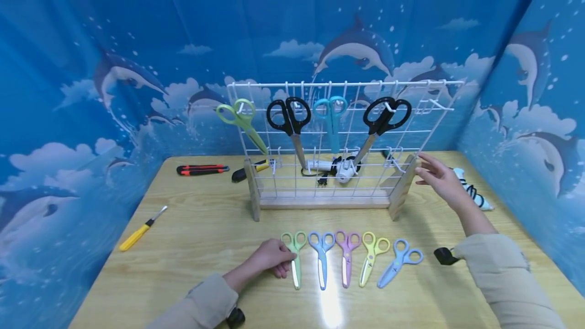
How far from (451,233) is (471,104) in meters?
0.41

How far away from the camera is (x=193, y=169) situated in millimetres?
683

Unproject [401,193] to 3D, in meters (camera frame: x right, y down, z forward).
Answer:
(0.253, 0.073, 0.505)

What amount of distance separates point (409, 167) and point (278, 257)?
345mm

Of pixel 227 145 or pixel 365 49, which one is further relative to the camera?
pixel 227 145

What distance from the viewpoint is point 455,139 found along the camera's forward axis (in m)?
0.73

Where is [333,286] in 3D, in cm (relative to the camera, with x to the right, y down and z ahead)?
(8.3, 27.9, 45.1)

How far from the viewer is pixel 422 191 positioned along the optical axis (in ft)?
2.05

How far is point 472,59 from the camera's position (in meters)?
0.53

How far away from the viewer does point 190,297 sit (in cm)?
35.9

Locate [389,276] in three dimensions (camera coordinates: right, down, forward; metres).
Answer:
(0.204, 0.261, 0.457)

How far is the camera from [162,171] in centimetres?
69.2

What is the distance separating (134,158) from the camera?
575 mm

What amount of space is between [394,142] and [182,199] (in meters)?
0.68

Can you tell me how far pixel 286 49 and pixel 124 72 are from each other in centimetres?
41.0

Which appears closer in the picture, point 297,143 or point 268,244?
point 297,143

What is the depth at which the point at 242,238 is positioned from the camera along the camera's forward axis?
52.5 cm

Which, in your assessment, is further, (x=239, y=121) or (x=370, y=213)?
(x=370, y=213)

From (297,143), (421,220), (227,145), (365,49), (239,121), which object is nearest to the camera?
(239,121)

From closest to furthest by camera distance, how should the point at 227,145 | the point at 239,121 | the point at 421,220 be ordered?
the point at 239,121, the point at 421,220, the point at 227,145

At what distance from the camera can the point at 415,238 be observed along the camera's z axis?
514 millimetres

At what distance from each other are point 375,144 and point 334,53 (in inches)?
13.79

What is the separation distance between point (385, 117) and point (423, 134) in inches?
17.68
